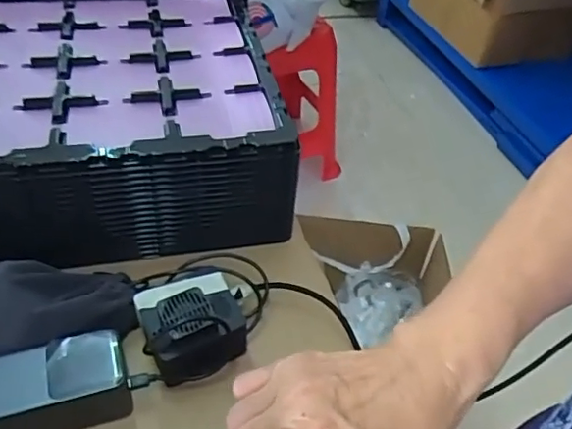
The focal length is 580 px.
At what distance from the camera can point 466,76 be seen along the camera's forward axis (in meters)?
2.085

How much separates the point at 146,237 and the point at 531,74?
1.678 metres

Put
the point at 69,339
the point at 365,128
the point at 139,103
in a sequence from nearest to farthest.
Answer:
the point at 69,339 < the point at 139,103 < the point at 365,128

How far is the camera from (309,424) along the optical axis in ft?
0.943

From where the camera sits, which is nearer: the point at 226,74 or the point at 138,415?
the point at 138,415

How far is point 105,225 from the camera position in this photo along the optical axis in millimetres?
544

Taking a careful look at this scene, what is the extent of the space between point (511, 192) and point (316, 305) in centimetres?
158.6

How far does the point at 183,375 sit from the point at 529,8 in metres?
1.668

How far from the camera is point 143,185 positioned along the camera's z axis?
1.708 feet

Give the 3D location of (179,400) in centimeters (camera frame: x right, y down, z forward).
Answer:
(-8.9, 15.3, 48.4)

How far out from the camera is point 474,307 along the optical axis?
0.341 m

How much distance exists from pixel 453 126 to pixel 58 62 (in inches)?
64.92

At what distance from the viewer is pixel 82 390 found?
1.422 ft

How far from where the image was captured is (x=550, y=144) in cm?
182.3

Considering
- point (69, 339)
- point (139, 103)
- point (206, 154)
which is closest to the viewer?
point (69, 339)

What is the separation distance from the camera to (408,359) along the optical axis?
32.1 cm

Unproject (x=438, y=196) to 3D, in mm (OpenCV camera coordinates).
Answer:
(506, -61, 1979)

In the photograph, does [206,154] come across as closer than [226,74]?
Yes

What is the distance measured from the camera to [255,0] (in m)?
1.320

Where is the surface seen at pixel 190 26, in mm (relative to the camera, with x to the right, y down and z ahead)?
(-116, -228, 689)

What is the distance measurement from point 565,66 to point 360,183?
72.3 cm

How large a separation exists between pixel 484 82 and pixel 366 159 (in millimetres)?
478

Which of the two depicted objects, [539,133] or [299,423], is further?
[539,133]
